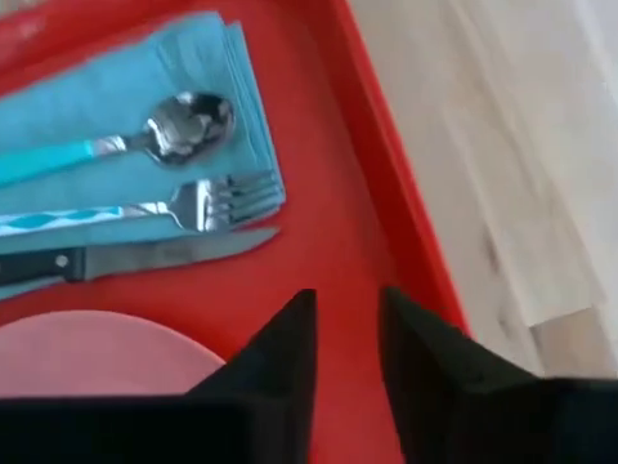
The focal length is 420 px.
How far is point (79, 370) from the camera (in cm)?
22.8
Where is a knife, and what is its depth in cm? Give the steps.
Location: (84, 263)
Endpoints: (88, 246), (92, 278)
Size in the image = √((92 − 88)² + (278 − 246)²) = 32 px
Actual size ≈ 1.8 cm
Distance = focal length × actual size ÷ size in the image = 420 × 1.8 ÷ 32 = 23.6 cm
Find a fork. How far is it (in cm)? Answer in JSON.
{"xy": [218, 204], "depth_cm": 23.2}
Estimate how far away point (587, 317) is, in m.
0.224
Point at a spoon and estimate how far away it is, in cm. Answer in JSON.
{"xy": [189, 124], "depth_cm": 23.9}
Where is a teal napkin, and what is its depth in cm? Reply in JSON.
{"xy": [95, 102], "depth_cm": 24.7}
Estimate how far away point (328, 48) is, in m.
0.240
